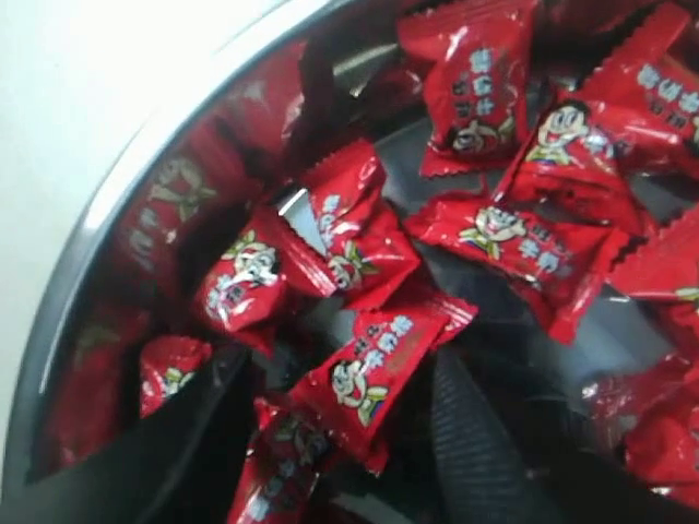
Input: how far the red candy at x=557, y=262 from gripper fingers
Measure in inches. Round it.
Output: 2 in
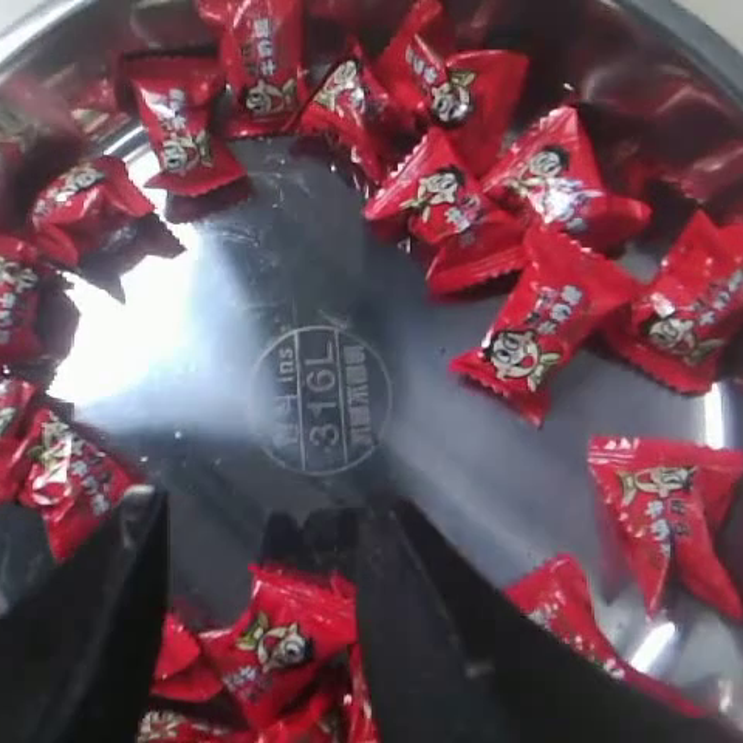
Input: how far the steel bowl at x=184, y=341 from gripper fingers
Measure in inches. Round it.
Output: 4 in
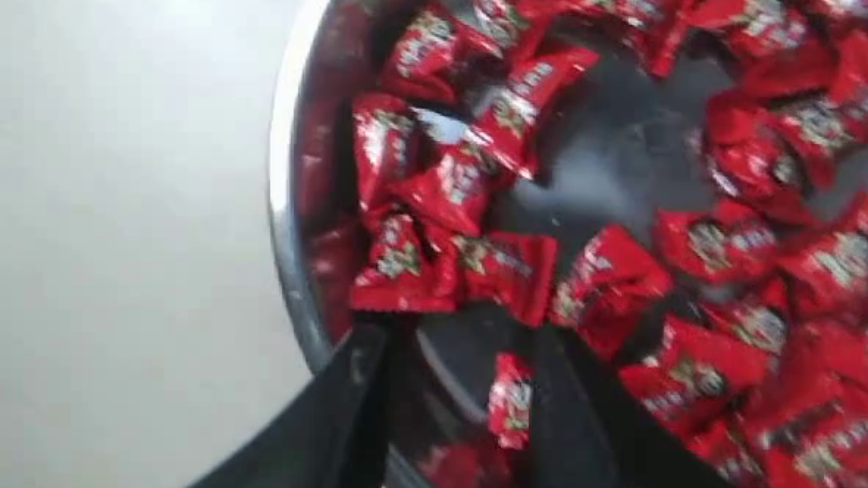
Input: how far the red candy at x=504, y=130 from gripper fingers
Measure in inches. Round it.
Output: 5 in
